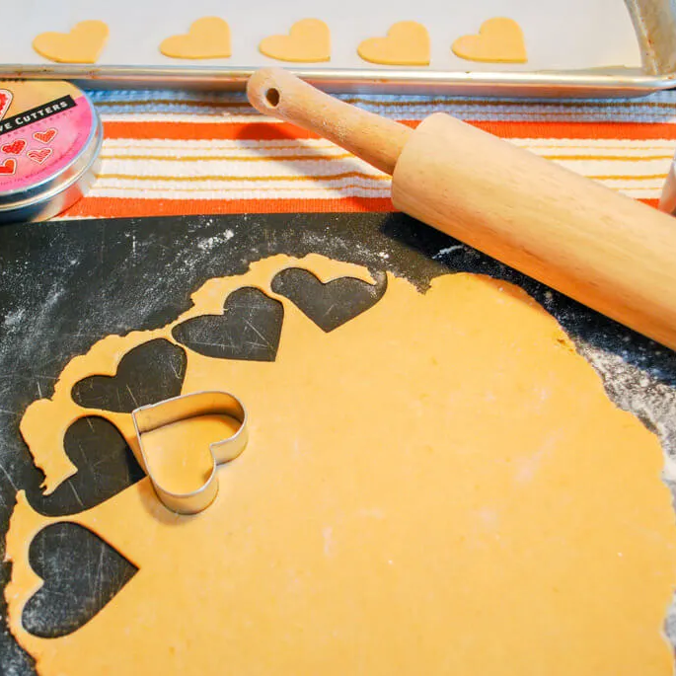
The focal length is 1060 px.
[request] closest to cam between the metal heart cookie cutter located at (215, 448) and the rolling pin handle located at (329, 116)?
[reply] metal heart cookie cutter
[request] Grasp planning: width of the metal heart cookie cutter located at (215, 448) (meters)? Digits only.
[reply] 0.048
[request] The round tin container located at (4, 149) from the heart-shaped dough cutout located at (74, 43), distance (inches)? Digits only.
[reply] 4.0
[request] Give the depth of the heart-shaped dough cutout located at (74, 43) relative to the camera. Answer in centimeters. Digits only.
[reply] 62.4
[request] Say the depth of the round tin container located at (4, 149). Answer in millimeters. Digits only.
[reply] 559
